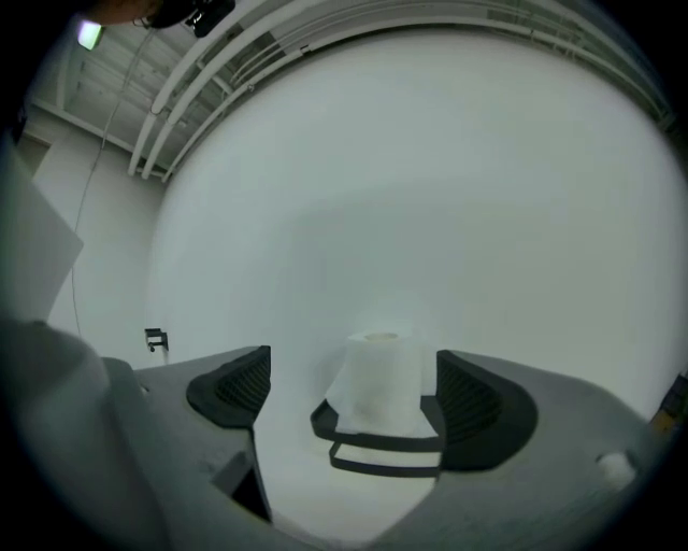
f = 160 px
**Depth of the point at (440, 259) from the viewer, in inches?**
8.5 inches.

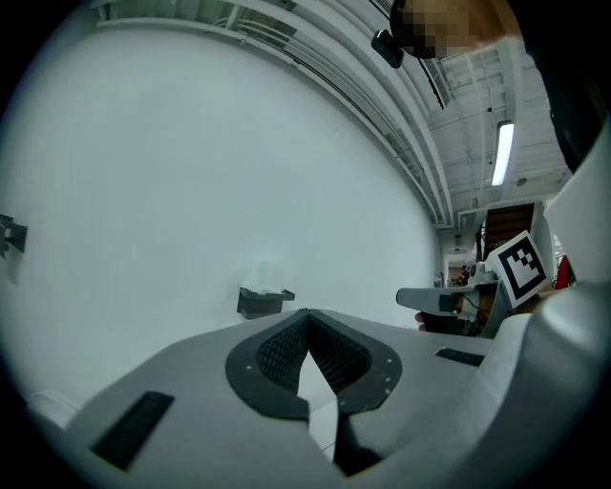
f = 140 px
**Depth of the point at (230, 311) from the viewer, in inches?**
16.7 inches.

